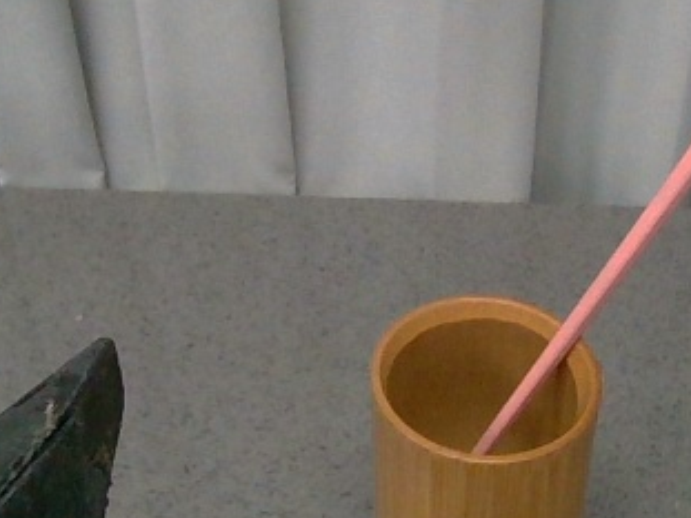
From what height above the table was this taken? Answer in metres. 0.349
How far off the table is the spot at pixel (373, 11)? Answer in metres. 0.136
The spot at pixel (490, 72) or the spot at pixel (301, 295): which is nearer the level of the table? spot at pixel (301, 295)
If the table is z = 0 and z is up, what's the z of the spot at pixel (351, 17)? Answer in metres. 0.130
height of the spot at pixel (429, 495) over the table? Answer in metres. 0.104
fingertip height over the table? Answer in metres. 0.278
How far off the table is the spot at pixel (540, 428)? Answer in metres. 0.091
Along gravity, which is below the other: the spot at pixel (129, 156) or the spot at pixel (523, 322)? spot at pixel (129, 156)
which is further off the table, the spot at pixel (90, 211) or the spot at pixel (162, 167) spot at pixel (162, 167)
